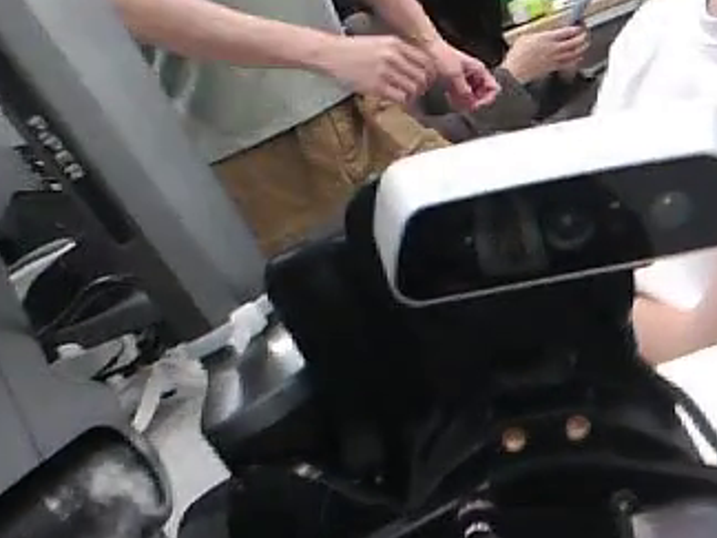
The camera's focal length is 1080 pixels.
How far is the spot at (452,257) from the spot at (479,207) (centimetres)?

1.1 centimetres

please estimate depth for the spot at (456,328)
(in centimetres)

21.8 centimetres

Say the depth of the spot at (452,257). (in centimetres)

19.9 centimetres

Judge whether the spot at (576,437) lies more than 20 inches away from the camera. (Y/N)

N

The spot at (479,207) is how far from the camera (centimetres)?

19.4 centimetres

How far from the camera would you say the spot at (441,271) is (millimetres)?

200 millimetres

